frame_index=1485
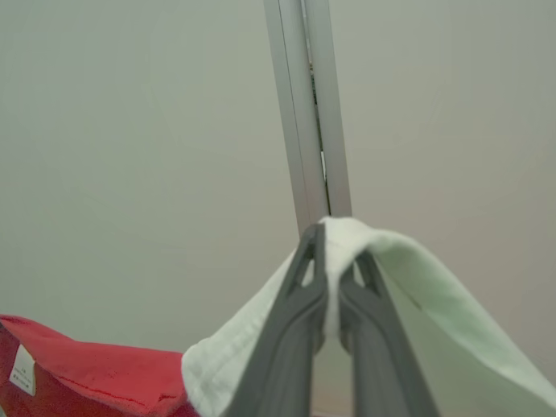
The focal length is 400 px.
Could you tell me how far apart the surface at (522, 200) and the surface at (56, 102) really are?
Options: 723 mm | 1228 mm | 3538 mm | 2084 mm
723 mm
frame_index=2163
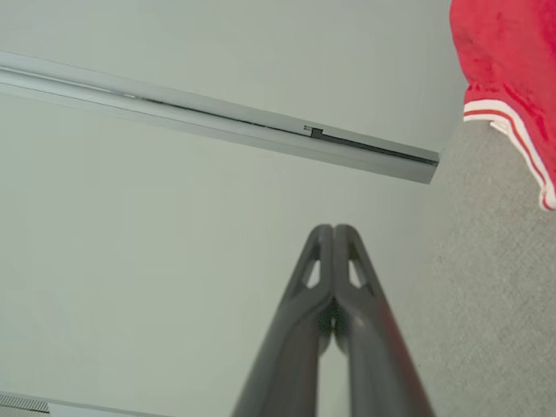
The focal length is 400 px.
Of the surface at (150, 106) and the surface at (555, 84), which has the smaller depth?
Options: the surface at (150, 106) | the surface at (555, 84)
the surface at (555, 84)
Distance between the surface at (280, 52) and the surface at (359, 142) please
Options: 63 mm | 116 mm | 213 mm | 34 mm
213 mm
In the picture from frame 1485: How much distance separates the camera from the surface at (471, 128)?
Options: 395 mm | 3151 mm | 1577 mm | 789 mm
395 mm
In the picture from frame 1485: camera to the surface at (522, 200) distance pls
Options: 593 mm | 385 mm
385 mm
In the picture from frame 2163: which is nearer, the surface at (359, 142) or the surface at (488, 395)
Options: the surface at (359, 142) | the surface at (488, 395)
the surface at (488, 395)
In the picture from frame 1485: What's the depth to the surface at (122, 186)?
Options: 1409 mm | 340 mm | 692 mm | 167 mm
692 mm
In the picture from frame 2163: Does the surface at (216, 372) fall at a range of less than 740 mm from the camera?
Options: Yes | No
No
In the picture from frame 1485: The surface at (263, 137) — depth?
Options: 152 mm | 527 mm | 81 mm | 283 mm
527 mm
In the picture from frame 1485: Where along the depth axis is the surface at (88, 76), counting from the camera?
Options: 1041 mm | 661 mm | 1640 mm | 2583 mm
661 mm
